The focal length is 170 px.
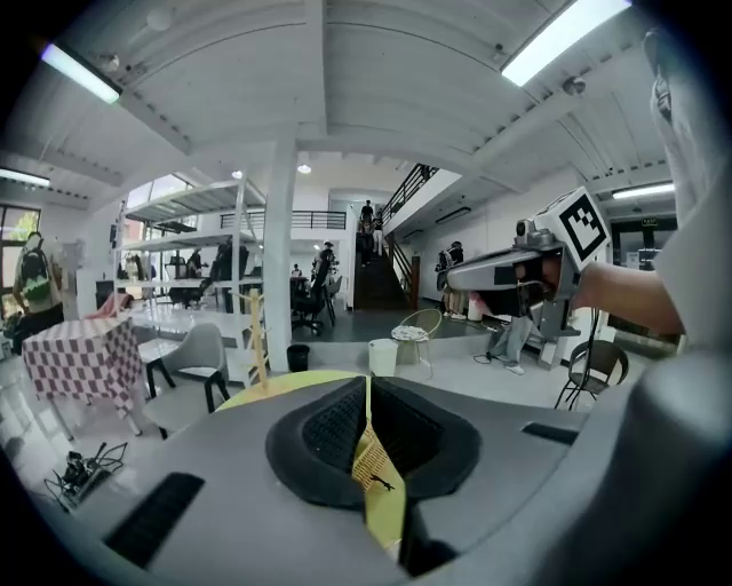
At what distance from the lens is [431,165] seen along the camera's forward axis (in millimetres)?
1915

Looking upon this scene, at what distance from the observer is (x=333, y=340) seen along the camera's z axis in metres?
1.990

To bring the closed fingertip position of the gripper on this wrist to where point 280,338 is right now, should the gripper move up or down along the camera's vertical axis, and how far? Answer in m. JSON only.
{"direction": "down", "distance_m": 0.436}

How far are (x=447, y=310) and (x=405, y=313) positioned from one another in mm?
967

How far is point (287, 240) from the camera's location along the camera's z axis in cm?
170.6

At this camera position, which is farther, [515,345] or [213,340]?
[515,345]

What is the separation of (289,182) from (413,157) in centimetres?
150.6

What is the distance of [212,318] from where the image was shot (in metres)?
1.428

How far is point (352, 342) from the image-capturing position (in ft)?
6.409

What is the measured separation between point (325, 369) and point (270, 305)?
36.66 inches

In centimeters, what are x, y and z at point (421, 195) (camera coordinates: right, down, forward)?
(116.6, -206.2, 331.0)

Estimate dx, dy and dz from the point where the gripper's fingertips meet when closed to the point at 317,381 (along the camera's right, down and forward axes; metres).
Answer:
(-0.185, 0.270, 0.457)

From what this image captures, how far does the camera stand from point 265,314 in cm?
162.0

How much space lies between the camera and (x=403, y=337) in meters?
1.715

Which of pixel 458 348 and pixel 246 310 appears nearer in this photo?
pixel 458 348

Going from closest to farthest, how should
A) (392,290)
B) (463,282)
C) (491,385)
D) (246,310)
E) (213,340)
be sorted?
(463,282), (213,340), (491,385), (246,310), (392,290)

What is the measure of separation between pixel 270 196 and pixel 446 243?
434.5cm

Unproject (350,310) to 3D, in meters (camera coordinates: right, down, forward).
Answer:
(-0.332, 0.392, 3.522)

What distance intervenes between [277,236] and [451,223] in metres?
4.276

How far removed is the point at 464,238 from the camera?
12.291ft

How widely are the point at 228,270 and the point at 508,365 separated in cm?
316.9

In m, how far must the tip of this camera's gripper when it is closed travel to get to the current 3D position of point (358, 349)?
1.970

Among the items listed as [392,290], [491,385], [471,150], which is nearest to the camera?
[491,385]

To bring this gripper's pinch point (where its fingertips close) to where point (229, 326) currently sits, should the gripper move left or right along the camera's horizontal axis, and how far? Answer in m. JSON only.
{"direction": "left", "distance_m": 1.254}

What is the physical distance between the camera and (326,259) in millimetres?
2118

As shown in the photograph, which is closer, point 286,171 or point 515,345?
point 286,171

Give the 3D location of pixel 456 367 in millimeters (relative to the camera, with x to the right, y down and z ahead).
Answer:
(1100, 931, 1867)
